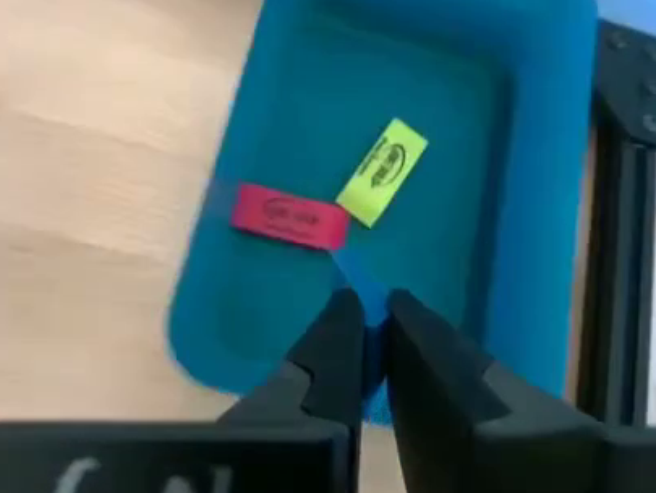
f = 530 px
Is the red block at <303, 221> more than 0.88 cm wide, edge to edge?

Yes.

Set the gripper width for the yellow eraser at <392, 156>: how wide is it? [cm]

About 2.1 cm.

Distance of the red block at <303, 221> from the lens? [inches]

About 9.1 in.

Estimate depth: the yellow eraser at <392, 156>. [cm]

About 24.8 cm.

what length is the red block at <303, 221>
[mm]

About 49 mm.

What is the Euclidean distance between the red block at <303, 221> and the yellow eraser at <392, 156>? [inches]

About 2.1 in.

